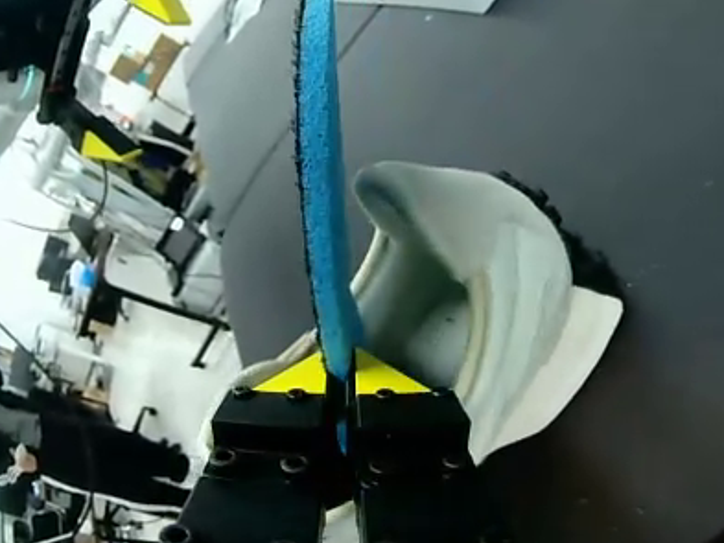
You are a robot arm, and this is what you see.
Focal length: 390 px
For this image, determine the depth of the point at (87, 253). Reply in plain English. Looking through the camera, the point at (87, 253) is about 1787 mm away.
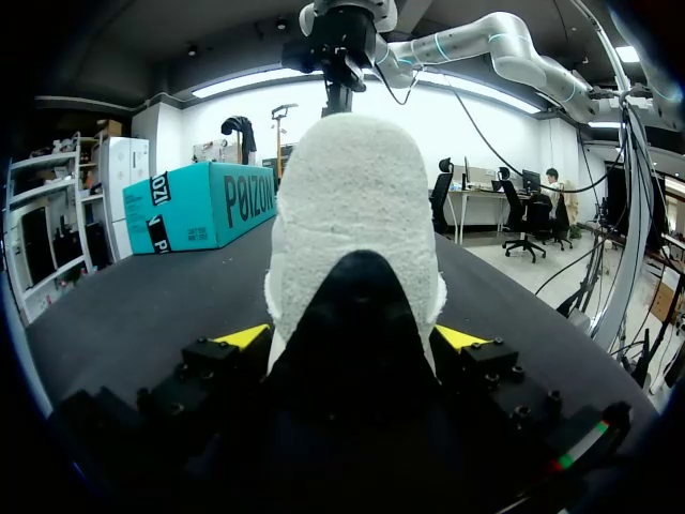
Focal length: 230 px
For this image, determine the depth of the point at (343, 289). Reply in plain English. Looking through the camera, the point at (343, 289) is about 66 mm away.
